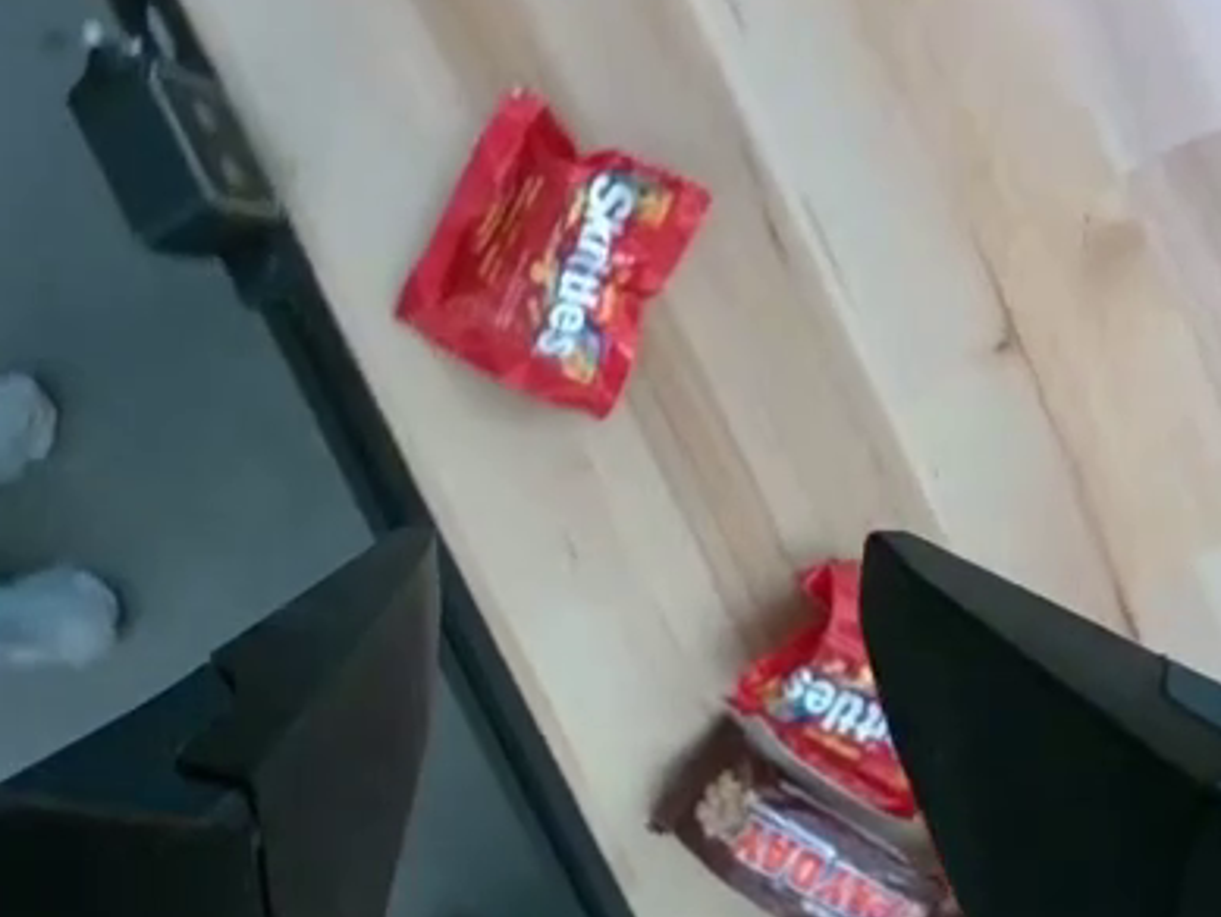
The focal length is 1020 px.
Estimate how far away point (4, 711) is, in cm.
125.1
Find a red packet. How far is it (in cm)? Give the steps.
Location: (550, 246)
Endpoints: (493, 379), (606, 151)
Size in pixels = sqrt((606 - 493)^2 + (379 - 151)^2) = 254 px
Physical size: about 7.5 cm
Distance from the camera = focal length * physical size / size in pixels = 1020 * 7.5 / 254 = 30.1 cm
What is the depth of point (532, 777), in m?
0.33
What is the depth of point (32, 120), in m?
1.19
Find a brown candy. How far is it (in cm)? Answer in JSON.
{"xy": [817, 858], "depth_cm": 30.0}
